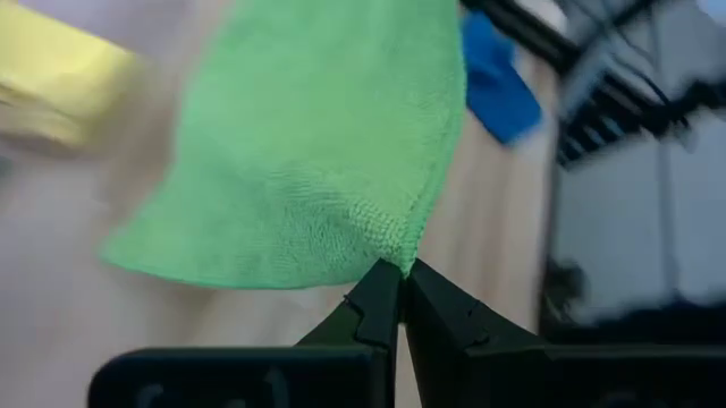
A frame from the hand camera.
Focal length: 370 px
Which has more distance from the camera: the point at (101, 329) or the point at (288, 364)? the point at (101, 329)
Which has more distance from the camera: the point at (562, 130) or the point at (169, 124)? the point at (562, 130)
Which has more distance from the camera: the point at (462, 176) or the point at (68, 356)? the point at (462, 176)
Along the viewing direction, how far away is the point at (108, 321) (centimeters)? about 29.9 centimetres
How far would I have to move to get from the point at (101, 329) to the point at (562, 130) in a straight line (centimeters)? about 67.6 centimetres
Q: distance between the point at (108, 321) and the point at (462, 176) (centimeters)? about 41.9 centimetres
